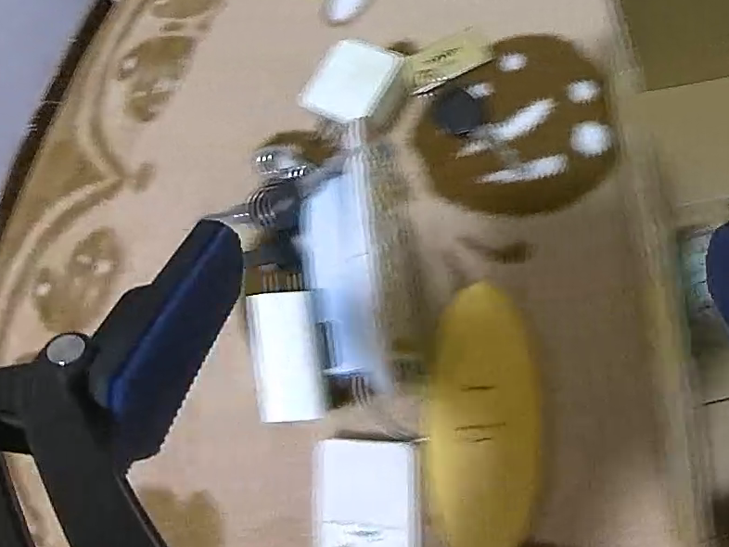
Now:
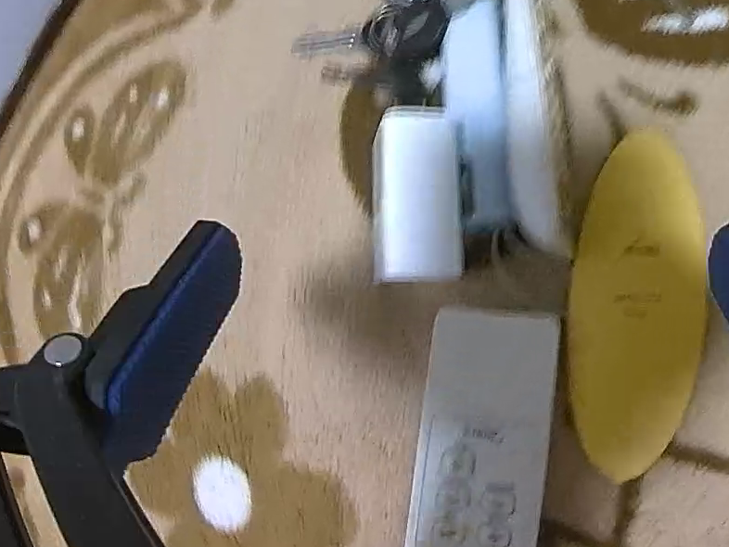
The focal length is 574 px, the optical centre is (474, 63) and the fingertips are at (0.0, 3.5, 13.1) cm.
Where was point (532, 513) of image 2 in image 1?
out of view
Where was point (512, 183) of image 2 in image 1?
[358, 341]
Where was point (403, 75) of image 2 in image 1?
[282, 245]
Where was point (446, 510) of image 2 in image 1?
out of view
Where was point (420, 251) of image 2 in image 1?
[291, 402]
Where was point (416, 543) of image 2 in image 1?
out of view
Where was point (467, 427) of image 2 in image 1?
[349, 530]
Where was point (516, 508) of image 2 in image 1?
out of view
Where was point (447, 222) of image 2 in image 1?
[311, 377]
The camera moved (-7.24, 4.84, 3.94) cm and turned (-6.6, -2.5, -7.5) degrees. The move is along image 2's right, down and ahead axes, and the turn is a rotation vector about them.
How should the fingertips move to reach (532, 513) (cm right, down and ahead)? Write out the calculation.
In image 1: out of view, so can't triangulate
Depth ≈ 16.1 cm
Right of the camera ≈ 2.1 cm
Down from the camera ≈ 16.4 cm
Offset = (right, down, depth) - fingertips = (2.1, 16.4, 16.1) - (0.0, 3.5, 13.1) = (2.1, 12.9, 3.0) cm
Between the fingers? no
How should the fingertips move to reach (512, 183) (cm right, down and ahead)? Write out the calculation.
In image 1: (358, 341)
Lens distortion: too large to triangulate
Depth ≈ 22.1 cm
Right of the camera = (x - centre x) · depth / focal length = (512 - 474) · 22.1 / 574 = 1.5 cm
Down from the camera = (y - centre y) · depth / focal length = (183 - 63) · 22.1 / 574 = 4.6 cm
Offset = (right, down, depth) - fingertips = (1.5, 4.6, 22.1) - (0.0, 3.5, 13.1) = (1.5, 1.1, 9.0) cm
Between the fingers? no
